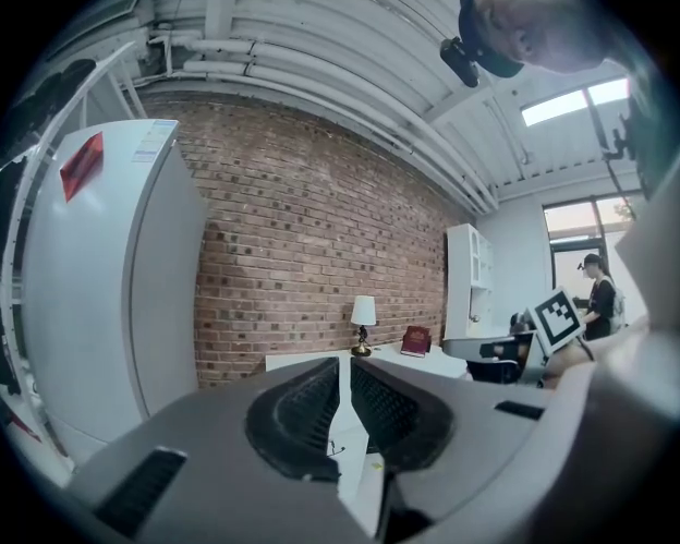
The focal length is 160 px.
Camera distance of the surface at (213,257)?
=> 746 millimeters
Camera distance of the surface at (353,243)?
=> 1137 millimeters
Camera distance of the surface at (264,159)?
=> 883 millimeters
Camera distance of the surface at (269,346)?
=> 846 millimeters
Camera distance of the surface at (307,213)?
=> 1000 millimeters
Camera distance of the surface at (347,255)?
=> 1107 millimeters
